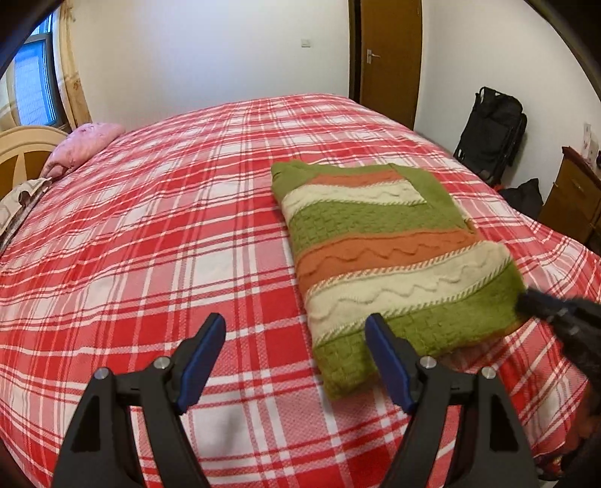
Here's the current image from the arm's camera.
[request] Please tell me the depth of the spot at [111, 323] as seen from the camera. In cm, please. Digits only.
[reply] 18.6
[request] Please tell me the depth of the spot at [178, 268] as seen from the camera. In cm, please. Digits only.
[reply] 24.1
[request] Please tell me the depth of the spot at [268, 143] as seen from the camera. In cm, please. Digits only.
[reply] 48.1
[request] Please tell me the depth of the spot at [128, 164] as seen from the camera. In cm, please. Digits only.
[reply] 53.6
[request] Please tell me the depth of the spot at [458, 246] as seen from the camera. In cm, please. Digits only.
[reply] 17.8
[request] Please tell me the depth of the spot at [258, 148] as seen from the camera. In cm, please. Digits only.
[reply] 46.3
